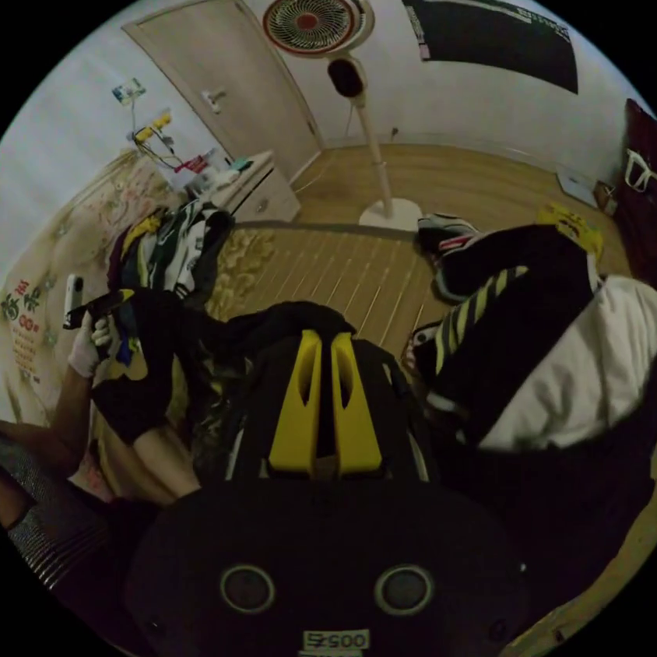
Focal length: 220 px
Estimate how far from the lens the surface at 306,240 is.

81.6 cm

Estimate how far from the lens the surface at 224,163 is.

146.2 cm

Estimate how far from the lens the surface at 434,303 is.

55.4 cm

Estimate how far from the lens the surface at 249,265 is.

88.5 cm

Estimate how far from the lens the surface at 413,180 is.

165.9 cm

Estimate how far from the lens the surface at 303,274 is.

74.9 cm

How far is the surface at 462,200 from me, looking through this camera?

139.0 cm

Let me check the distance from the surface at 413,180 to the surface at 249,265.

172.9 cm

